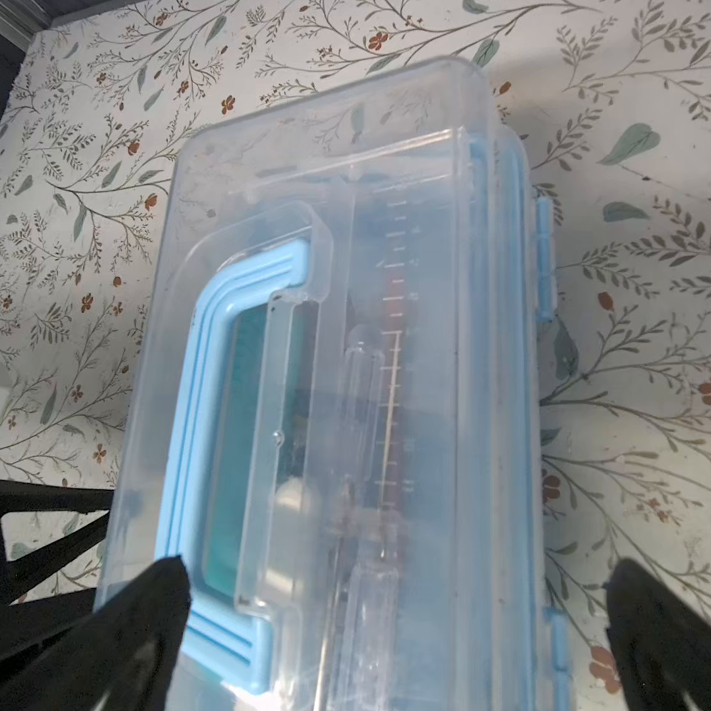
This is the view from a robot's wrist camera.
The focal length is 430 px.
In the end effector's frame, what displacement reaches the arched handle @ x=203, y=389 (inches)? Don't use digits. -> Left: three inches, up: zero inches, forward: three inches
